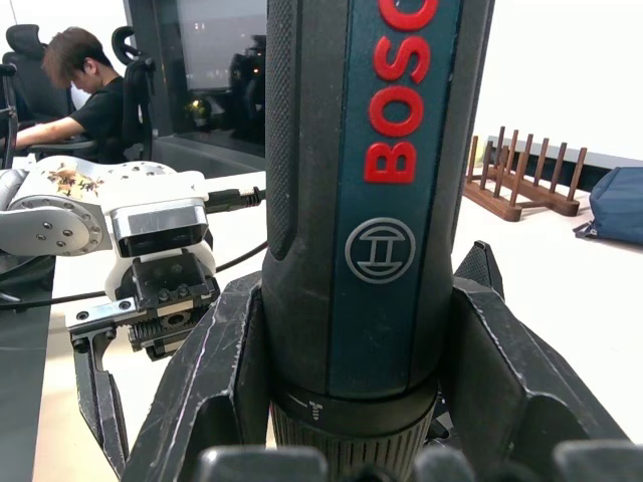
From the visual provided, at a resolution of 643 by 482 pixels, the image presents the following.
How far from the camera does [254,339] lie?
2.76 inches

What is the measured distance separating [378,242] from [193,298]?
0.164 meters

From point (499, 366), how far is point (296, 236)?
3.8cm

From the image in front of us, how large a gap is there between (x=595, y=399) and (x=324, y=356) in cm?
4.2

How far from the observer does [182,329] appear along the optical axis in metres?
0.212

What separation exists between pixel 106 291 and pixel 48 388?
4.64 inches

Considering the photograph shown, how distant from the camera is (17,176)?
0.853 feet

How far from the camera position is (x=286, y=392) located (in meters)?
0.077

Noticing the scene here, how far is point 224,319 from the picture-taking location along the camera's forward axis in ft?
0.228

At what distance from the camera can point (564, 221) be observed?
58.9 cm

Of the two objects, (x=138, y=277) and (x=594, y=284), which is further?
(x=594, y=284)

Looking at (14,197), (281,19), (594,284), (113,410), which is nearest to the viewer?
(281,19)

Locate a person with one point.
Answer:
(71, 78)

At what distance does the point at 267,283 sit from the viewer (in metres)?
0.073

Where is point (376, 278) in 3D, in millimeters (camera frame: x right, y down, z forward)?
(8, 6, 64)

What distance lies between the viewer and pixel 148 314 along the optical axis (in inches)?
7.71

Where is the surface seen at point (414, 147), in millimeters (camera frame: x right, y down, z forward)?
(13, -14, 60)

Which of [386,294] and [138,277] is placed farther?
[138,277]
